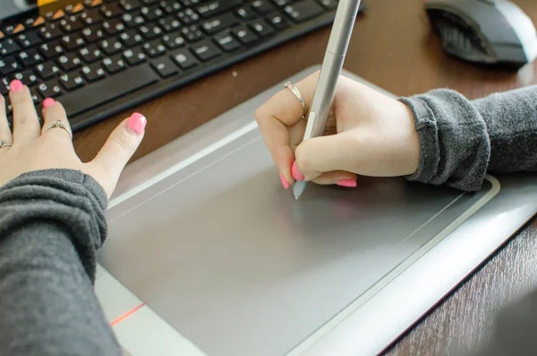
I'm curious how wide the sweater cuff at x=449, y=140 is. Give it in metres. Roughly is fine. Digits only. 0.07
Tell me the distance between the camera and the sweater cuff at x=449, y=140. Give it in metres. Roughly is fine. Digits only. 0.55
